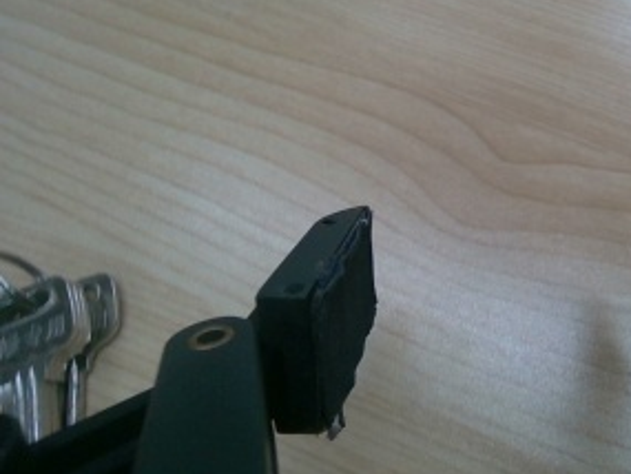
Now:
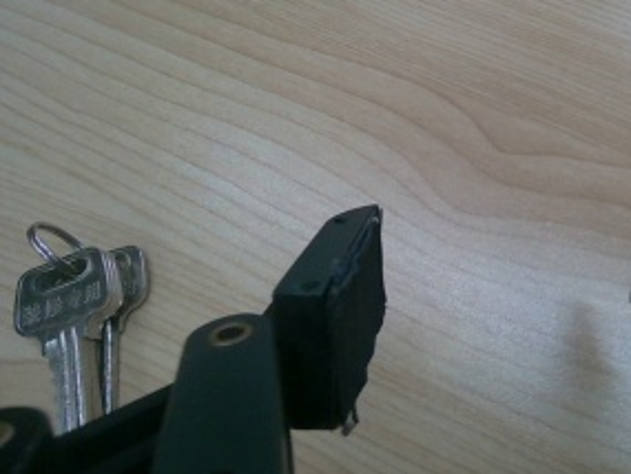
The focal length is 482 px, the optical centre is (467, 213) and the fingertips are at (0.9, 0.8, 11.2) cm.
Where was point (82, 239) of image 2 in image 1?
[45, 268]
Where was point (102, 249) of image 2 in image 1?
[68, 278]
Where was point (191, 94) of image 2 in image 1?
[170, 109]
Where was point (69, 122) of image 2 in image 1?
[35, 143]
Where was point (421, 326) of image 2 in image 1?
[428, 352]
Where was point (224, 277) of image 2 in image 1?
[206, 305]
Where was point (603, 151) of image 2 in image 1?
[612, 158]
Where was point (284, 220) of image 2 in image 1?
[273, 240]
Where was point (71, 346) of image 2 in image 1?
[29, 391]
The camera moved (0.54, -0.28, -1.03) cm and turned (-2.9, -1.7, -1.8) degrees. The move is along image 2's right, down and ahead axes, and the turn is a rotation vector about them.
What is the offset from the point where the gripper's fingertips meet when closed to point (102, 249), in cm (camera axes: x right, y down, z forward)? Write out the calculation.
In image 1: (68, 278)
Lens distortion: small
Without the rotation = (68, 278) rotated by (2.9, 1.7, 1.8) degrees = (92, 240)
Parallax in x = 92 - 102 = -10 px
Pixels from centre = 92 - 467 = -375 px
Depth = (focal length * move right - pixels from centre * move ahead) / parallax = (482 * 0.54 - (-375) * (-1.03)) / (-10) = (260.28 - 386.25) / (-10) = -125.97 / (-10) = 12.6 cm
Right of the camera = (x - centre x) * depth / focal length = (102 - 467) * 12.6 / 482 = -9.5 cm
Down from the camera = (y - centre y) * depth / focal length = (249 - 213) * 12.6 / 482 = 0.9 cm
Offset = (right, down, depth) - fingertips = (-9.5, 0.9, 12.6) - (0.9, 0.8, 11.2) = (-10.4, 0.1, 1.4) cm
Between the fingers? no
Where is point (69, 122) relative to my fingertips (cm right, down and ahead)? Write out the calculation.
In image 1: (35, 143)
Lens distortion: small
Without the rotation = (35, 143) rotated by (2.9, 1.7, 1.8) degrees = (59, 107)
Parallax in y = 107 - 122 = -15 px
Pixels from centre = 107 - 213 = -106 px
Depth = (focal length * move down - pixels from centre * move ahead) / parallax = (482 * (-0.28) - (-106) * (-1.03)) / (-15) = (-134.96 - 109.18) / (-15) = -244.14 / (-15) = 16.3 cm
Right of the camera = (x - centre x) * depth / focal length = (69 - 467) * 16.3 / 482 = -13.5 cm
Down from the camera = (y - centre y) * depth / focal length = (122 - 213) * 16.3 / 482 = -3.1 cm
Offset = (right, down, depth) - fingertips = (-13.5, -3.1, 16.3) - (0.9, 0.8, 11.2) = (-14.4, -3.9, 5.1) cm
Between the fingers? no
